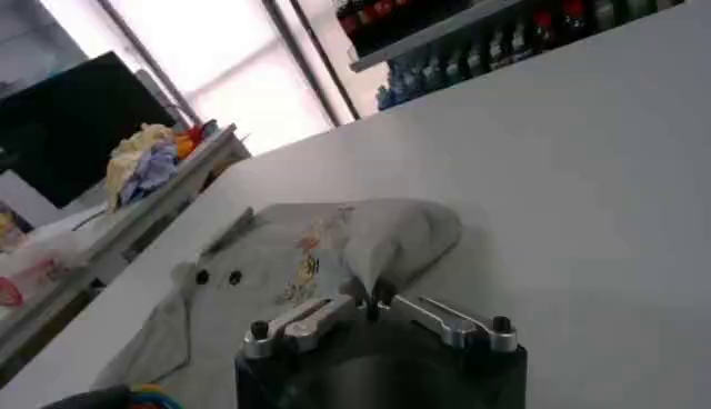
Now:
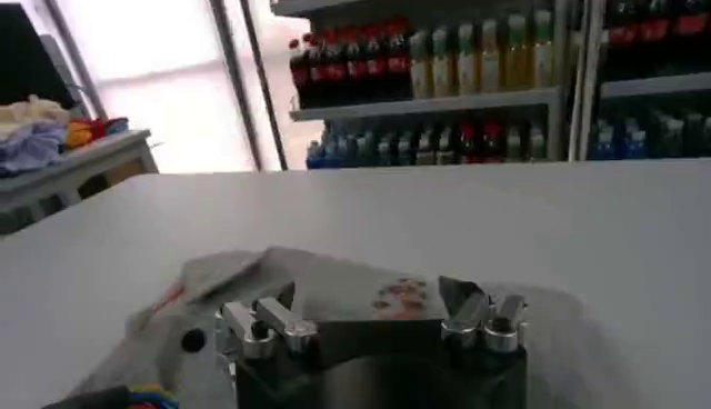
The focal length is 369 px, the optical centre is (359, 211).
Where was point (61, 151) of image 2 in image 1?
[176, 163]
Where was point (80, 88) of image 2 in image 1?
[177, 106]
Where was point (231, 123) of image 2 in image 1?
[303, 95]
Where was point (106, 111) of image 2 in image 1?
[200, 118]
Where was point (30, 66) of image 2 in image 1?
[134, 100]
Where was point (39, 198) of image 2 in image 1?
[175, 206]
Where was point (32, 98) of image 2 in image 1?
[144, 126]
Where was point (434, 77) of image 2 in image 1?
out of view
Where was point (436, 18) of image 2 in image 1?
out of view
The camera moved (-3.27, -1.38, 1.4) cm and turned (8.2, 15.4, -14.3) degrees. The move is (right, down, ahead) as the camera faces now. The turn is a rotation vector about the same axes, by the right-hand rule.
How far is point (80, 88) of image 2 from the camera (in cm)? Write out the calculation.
In image 1: (177, 106)
Lens distortion: small
Without the rotation = (177, 106) rotated by (-8.2, -15.4, 14.3) degrees = (76, 87)
Disparity in x = 76 - 80 = -4 px, too small to triangulate
Estimated depth ≈ 245.9 cm
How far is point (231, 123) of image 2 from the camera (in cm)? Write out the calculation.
In image 1: (303, 95)
Lens distortion: small
Without the rotation = (303, 95) rotated by (-8.2, -15.4, 14.3) degrees = (226, 122)
Disparity in x = 226 - 231 = -5 px, too small to triangulate
Estimated depth ≈ 225.0 cm
